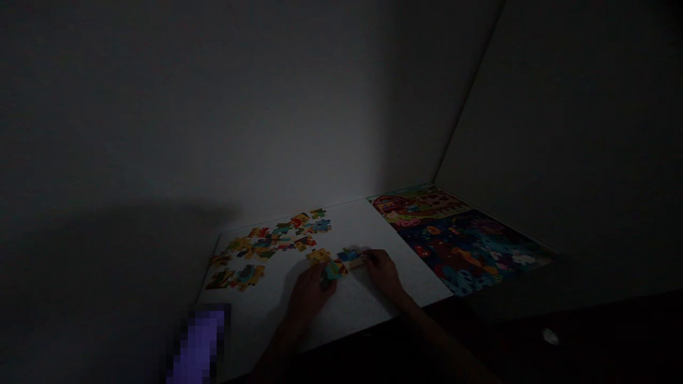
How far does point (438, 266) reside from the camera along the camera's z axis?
1.391 feet

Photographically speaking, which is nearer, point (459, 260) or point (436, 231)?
point (459, 260)

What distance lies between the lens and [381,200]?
2.251 feet

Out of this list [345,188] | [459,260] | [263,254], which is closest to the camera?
[459,260]

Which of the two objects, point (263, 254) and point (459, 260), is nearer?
point (459, 260)

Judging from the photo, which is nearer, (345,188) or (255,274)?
(255,274)

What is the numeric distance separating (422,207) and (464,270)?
0.930ft

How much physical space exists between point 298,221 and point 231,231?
0.845 feet

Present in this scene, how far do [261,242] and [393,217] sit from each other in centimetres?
46.2

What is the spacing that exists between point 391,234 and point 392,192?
0.925ft

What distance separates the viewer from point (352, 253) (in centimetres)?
47.5

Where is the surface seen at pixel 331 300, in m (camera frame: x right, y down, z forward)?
(-0.016, 0.320, 0.369)

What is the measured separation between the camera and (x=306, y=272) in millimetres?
402

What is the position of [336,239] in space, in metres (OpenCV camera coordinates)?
(-0.007, 0.199, 0.530)

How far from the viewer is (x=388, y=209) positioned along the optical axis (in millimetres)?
628

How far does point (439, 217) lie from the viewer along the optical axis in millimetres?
571

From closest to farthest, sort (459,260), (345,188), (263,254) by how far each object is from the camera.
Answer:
(459,260)
(263,254)
(345,188)

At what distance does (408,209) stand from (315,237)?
0.36 metres

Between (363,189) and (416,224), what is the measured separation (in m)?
0.26

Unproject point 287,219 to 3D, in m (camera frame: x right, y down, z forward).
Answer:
(-0.198, 0.137, 0.646)

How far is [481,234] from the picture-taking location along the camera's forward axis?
0.50 m

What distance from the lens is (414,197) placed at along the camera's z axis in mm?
688

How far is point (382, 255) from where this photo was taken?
0.41 meters
